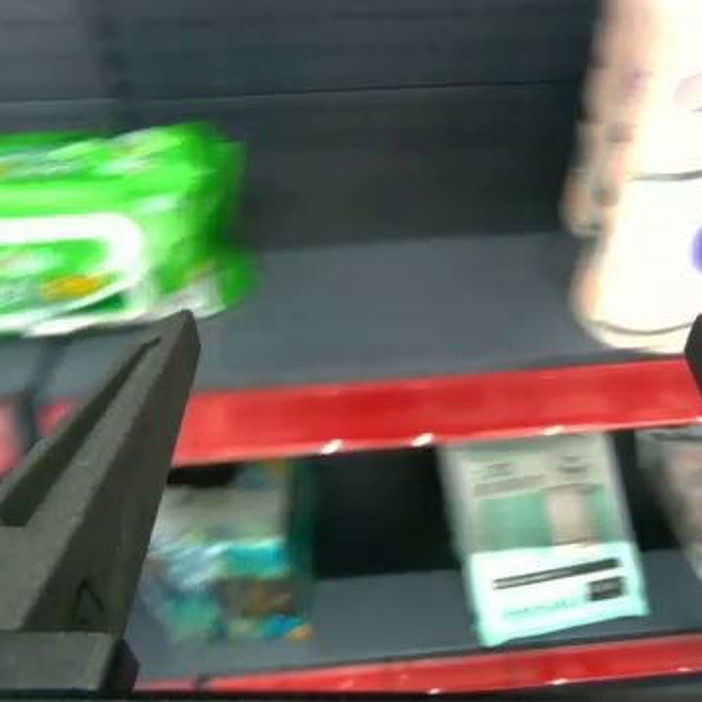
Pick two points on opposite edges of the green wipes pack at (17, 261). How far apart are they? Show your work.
True span ≈ 11.2 cm
Edge pixels: (12, 135), (20, 334)
Span in the image = sqrt((20 - 12)^2 + (334 - 135)^2) = 199 px
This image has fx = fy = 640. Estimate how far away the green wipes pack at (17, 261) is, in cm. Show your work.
Distance from the camera = focal length * true span / span in the image = 640 * 11.2 / 199 = 36.0 cm
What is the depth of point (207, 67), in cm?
51.2
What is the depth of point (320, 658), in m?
0.626
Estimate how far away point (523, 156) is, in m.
0.547
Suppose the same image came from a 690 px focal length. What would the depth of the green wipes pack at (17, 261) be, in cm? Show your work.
Distance from the camera = focal length * true span / span in the image = 690 * 11.2 / 199 = 38.8 cm
